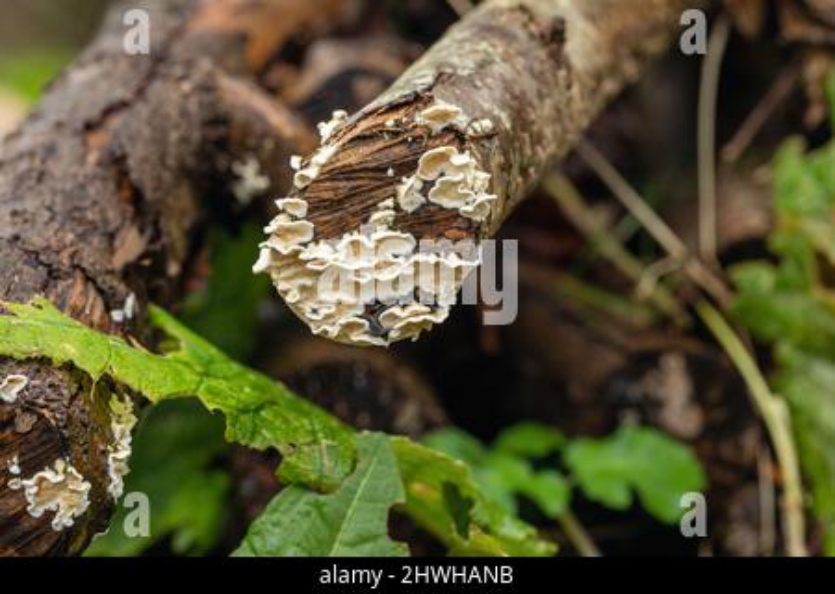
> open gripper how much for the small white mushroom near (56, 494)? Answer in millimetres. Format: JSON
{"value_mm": 22}
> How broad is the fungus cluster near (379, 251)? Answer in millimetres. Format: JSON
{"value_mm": 73}
